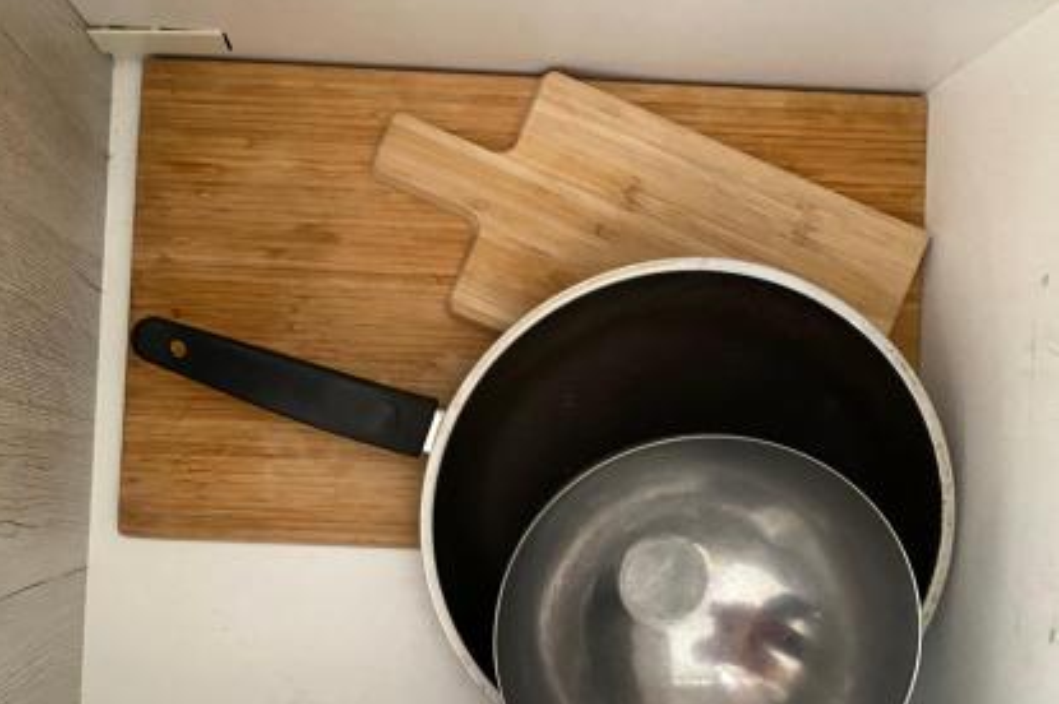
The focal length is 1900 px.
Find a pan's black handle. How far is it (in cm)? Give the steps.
Location: (289, 386)
Opposite edges: (133, 332), (427, 432)
Apparent span = √((427 − 133)² + (432 − 332)²) = 311 px
Actual span ≈ 15.8 cm
Distance from the camera = focal length × actual span ÷ apparent span = 1900 × 15.8 ÷ 311 = 96.5 cm
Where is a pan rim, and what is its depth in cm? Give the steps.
Location: (680, 269)
Opposite edges: (429, 457), (919, 381)
Apparent span = √((919 − 429)² + (457 − 381)²) = 496 px
Actual span ≈ 24.8 cm
Distance from the camera = focal length × actual span ÷ apparent span = 1900 × 24.8 ÷ 496 = 95.0 cm
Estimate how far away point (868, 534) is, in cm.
91.3
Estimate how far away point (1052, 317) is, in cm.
87.6
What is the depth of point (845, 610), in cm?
91.7
